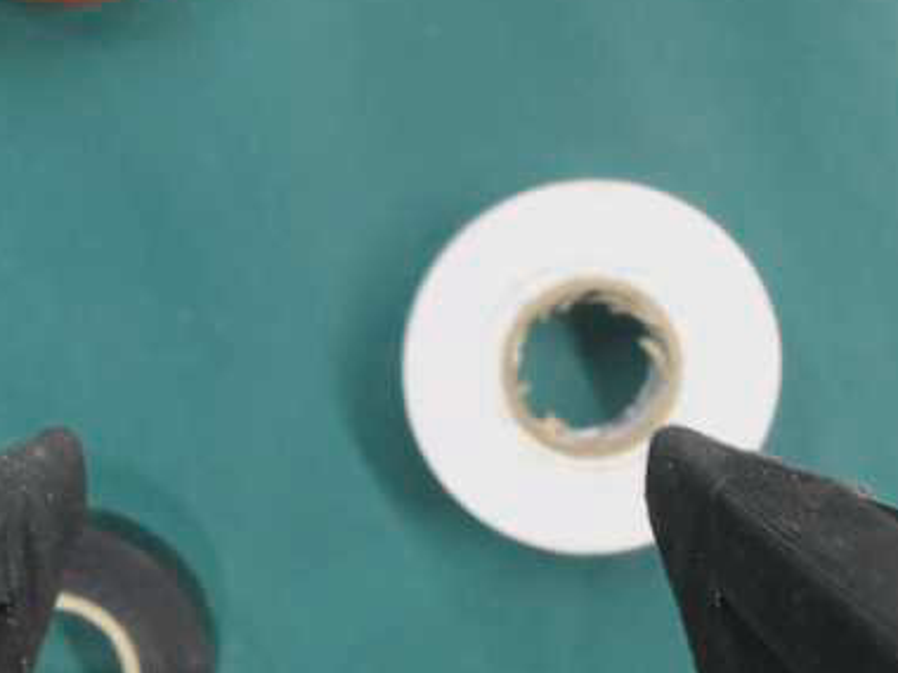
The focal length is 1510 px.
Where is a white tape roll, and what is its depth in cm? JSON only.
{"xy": [627, 246], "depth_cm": 30.7}
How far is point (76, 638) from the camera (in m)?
0.335
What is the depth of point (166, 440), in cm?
33.1
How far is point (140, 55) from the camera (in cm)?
32.2
